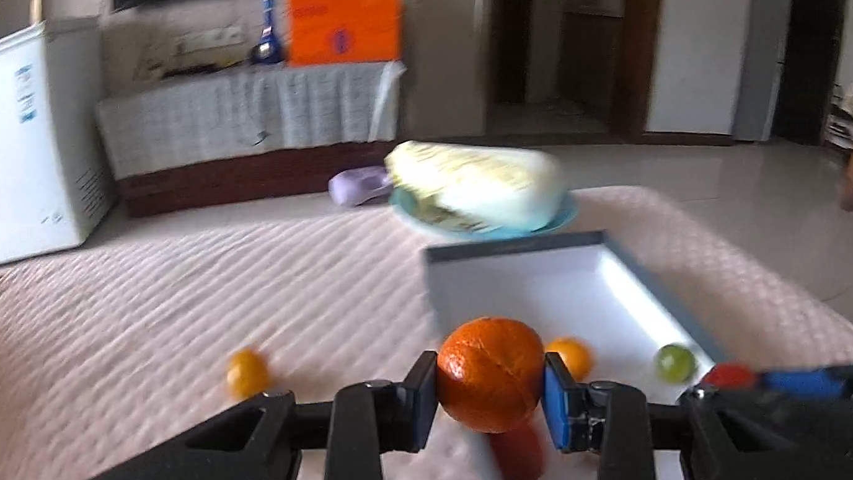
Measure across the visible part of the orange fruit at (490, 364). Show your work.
True size ≈ 3.7 cm
Endpoints: (488, 433), (492, 318)
Size in pixels = sqrt((492 - 488)^2 + (433 - 318)^2) = 115 px
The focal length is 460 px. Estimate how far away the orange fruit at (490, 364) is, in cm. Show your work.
Depth = focal length * true size / size in pixels = 460 * 3.7 / 115 = 14.8 cm
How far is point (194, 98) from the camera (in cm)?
136.9
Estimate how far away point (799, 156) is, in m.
3.00
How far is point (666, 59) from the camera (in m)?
2.44
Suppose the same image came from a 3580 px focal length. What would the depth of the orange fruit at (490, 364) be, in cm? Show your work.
Depth = focal length * true size / size in pixels = 3580 * 3.7 / 115 = 115.2 cm
